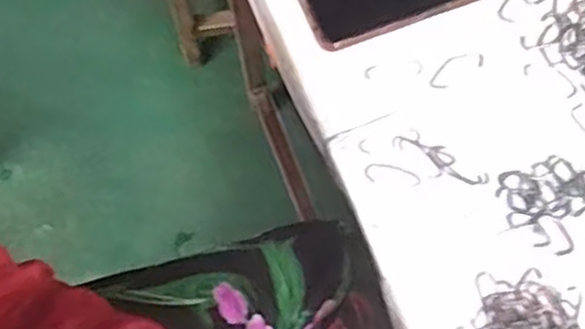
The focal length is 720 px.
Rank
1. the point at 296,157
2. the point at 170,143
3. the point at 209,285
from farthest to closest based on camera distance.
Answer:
the point at 170,143
the point at 296,157
the point at 209,285

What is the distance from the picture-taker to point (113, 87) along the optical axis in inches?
54.93

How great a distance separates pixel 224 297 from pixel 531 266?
0.836 ft

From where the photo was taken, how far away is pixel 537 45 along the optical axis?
0.51 metres

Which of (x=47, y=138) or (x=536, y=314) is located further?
(x=47, y=138)

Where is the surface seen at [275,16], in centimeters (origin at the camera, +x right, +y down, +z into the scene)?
(-1.2, -10.4, 50.6)

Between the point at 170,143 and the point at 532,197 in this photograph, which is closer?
the point at 532,197

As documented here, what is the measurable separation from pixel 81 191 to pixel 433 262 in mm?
972

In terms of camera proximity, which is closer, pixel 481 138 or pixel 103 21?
pixel 481 138

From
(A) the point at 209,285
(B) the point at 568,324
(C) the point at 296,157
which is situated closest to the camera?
(B) the point at 568,324

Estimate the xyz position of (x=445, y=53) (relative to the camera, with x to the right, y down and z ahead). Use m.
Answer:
(0.109, -0.079, 0.506)

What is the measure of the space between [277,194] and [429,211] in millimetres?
790

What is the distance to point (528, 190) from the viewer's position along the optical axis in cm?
47.4

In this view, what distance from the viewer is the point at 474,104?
49.7 centimetres

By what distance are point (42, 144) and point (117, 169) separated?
150 mm

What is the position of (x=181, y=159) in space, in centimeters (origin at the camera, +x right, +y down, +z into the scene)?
(-19.9, -1.1, 133.0)

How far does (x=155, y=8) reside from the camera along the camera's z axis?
143.7 cm

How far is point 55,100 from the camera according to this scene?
4.551ft

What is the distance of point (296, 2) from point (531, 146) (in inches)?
7.56

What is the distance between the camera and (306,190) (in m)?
1.18

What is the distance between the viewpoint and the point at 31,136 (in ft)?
4.47

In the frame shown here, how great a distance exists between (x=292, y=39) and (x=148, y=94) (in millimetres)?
930

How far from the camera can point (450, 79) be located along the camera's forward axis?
0.50 metres
